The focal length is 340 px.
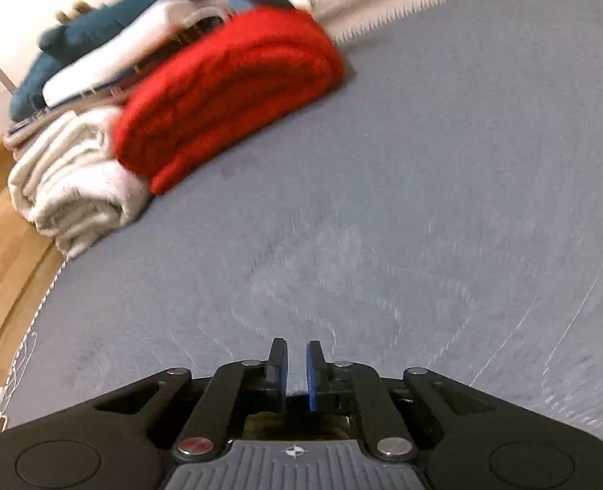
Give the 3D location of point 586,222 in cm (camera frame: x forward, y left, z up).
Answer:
(18.4, -20.9, 2.2)

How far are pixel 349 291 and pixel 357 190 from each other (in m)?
0.139

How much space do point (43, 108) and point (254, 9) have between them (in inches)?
29.24

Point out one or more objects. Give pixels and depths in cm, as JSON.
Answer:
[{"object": "mattress", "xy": [434, 237], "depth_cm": 26.2}, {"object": "folded red blanket", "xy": [226, 89], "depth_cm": 65.5}, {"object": "cream blanket", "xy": [69, 183], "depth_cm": 82.6}]

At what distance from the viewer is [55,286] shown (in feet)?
3.343

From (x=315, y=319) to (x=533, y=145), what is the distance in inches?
10.48

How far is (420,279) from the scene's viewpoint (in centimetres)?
24.3

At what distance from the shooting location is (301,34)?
1.983 ft

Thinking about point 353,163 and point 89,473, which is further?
point 353,163

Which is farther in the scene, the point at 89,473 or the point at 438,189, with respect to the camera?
the point at 438,189

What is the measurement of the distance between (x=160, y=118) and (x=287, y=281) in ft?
1.902

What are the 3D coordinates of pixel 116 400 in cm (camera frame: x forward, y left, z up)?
(7.0, 4.7, -3.8)

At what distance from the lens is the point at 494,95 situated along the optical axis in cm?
35.3

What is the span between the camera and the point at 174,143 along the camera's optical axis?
768mm

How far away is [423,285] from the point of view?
0.779ft

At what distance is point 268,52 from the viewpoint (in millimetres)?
594

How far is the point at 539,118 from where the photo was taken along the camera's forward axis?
280 millimetres

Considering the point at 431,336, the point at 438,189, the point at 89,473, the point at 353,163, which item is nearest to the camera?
the point at 89,473
